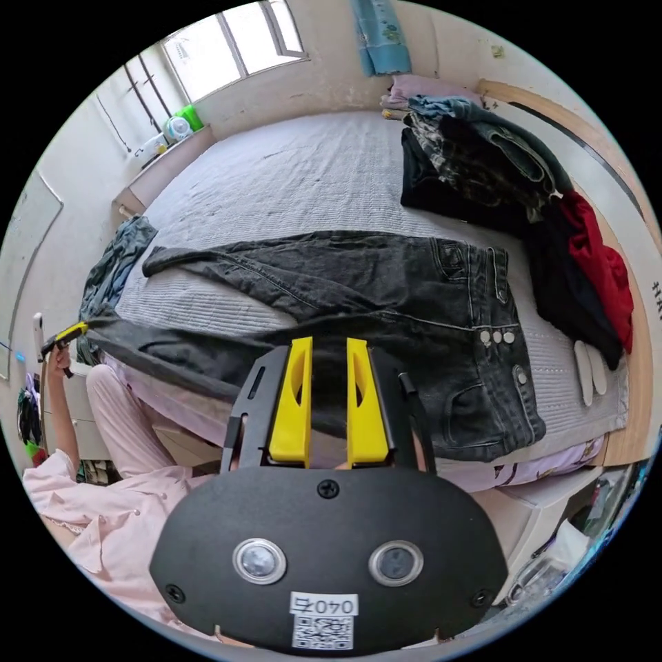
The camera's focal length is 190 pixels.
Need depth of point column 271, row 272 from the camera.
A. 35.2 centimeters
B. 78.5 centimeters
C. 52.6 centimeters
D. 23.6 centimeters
A. 35.2 centimeters
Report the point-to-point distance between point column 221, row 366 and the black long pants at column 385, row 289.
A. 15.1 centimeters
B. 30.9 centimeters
B. 30.9 centimeters
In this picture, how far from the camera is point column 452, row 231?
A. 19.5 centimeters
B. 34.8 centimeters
B. 34.8 centimeters
